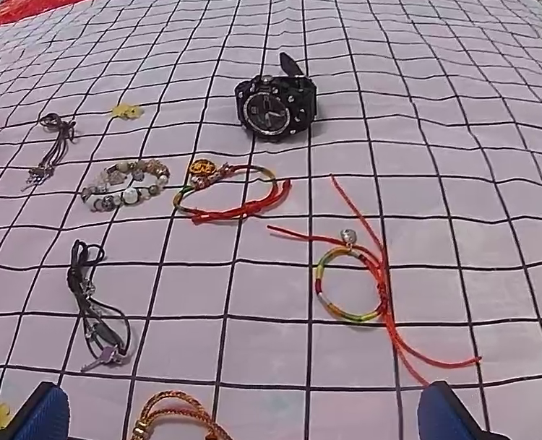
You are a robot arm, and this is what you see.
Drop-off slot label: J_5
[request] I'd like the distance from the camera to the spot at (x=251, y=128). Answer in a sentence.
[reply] It's 36.6 cm away.
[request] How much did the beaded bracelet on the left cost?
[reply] Can't tell from the photo.
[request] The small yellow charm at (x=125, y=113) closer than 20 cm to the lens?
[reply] No
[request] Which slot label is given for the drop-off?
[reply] J_5
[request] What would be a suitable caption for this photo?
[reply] Several small accessories are spread out on a pale cloth with a grid of dark lines.
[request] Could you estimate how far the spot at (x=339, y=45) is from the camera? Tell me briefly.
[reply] 46.7 cm from the camera.
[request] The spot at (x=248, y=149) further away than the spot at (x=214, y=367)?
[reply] Yes
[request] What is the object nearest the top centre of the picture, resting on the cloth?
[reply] It is a chunky black wristwatch.
